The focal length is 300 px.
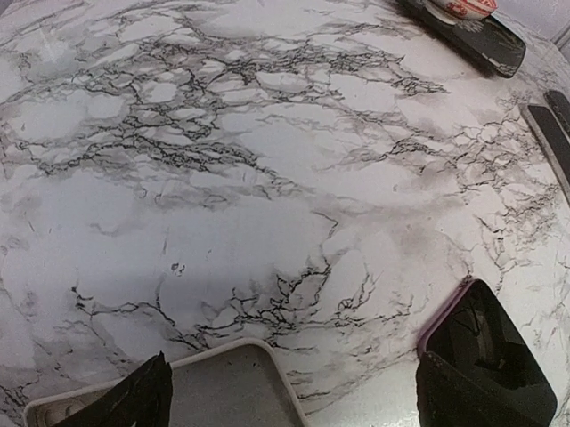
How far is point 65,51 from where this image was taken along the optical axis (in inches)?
7.80

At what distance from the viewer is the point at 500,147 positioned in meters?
0.233

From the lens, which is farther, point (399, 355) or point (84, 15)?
point (84, 15)

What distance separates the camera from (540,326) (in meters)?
0.172

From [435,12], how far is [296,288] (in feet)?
1.235

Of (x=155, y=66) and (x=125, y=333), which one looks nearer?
(x=125, y=333)

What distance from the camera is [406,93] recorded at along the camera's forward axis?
0.761 feet

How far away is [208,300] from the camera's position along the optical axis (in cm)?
14.8

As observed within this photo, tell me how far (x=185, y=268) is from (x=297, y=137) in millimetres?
109

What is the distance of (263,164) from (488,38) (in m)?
0.399

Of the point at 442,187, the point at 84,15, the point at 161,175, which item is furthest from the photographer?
the point at 84,15

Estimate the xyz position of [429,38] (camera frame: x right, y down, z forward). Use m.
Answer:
(0.164, -0.213, 0.284)

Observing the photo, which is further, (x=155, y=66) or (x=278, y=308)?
(x=155, y=66)

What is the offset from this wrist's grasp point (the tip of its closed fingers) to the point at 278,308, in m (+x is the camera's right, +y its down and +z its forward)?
(-0.007, -0.007, 0.059)

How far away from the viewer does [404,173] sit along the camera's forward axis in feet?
0.649

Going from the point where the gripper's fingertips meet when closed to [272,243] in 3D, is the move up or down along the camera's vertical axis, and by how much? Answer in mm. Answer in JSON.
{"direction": "up", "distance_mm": 40}

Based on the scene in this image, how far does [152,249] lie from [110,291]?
3.4cm

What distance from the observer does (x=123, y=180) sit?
164 mm

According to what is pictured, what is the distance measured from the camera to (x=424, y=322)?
16.1cm

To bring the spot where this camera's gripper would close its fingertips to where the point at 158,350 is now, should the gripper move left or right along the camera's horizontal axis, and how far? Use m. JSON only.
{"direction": "left", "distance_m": 0.069}

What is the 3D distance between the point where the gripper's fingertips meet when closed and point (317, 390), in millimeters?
60

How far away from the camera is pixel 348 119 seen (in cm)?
20.8

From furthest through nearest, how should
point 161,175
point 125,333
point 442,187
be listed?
point 442,187
point 161,175
point 125,333

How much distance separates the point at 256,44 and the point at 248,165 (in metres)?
0.124

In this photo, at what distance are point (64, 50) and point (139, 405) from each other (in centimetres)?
30.3

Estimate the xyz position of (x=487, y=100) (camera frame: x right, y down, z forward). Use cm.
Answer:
(21.2, -12.9, 25.9)

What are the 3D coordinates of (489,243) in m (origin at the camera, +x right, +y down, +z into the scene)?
(0.148, 0.018, 0.190)
